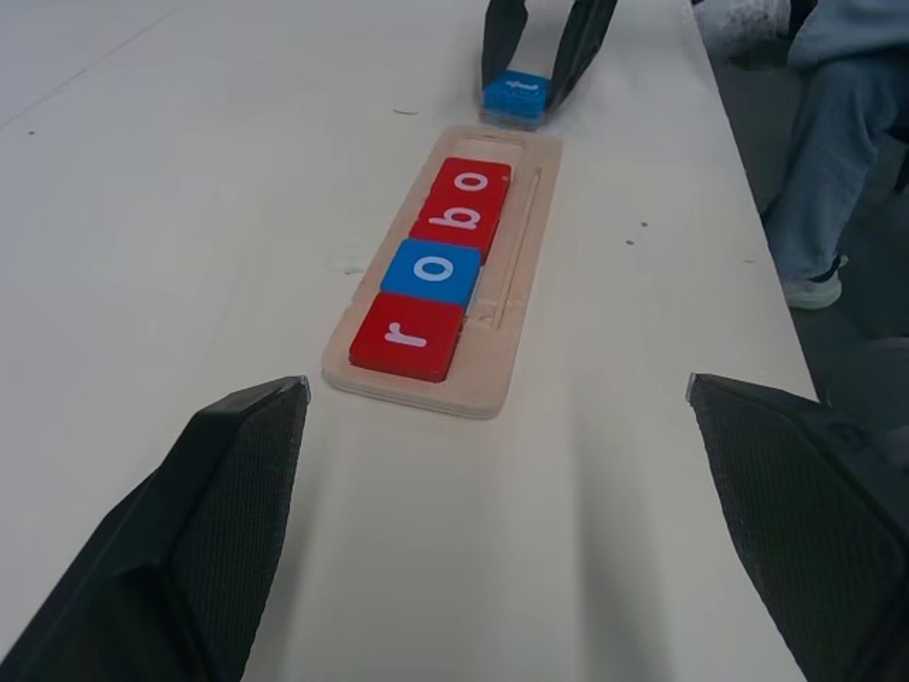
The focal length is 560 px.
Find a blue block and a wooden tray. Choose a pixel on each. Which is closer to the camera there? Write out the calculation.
Blue block: pixel (431, 270), depth ≈ 21.2 cm
Wooden tray: pixel (475, 390), depth ≈ 18.5 cm
Compare the depths: 18.5 < 21.2
Closer to the camera: wooden tray
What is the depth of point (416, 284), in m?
0.21
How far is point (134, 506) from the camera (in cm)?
6.2
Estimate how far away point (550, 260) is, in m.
0.24
